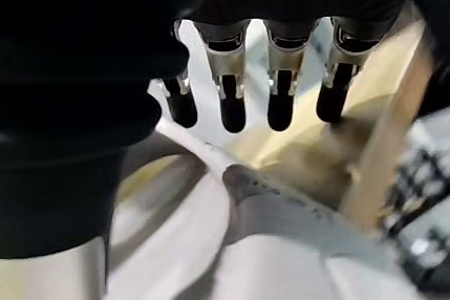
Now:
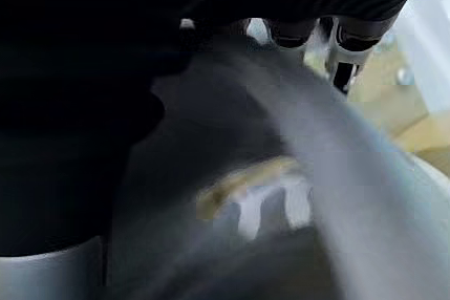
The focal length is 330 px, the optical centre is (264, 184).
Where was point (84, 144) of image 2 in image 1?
on the gripper
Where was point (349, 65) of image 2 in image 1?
on the gripper
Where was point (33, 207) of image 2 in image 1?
on the gripper
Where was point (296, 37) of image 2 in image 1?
on the gripper
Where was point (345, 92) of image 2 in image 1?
on the gripper
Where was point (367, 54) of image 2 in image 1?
on the gripper
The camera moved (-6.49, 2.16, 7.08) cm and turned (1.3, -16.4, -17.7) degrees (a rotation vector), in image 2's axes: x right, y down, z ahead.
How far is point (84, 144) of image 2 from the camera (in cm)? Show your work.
Same point in image 1: it moves with the camera, so can't triangulate
Depth by eye ≈ 5.5 cm
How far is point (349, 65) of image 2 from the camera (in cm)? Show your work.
Same point in image 1: it moves with the camera, so can't triangulate
Depth by eye ≈ 13.4 cm
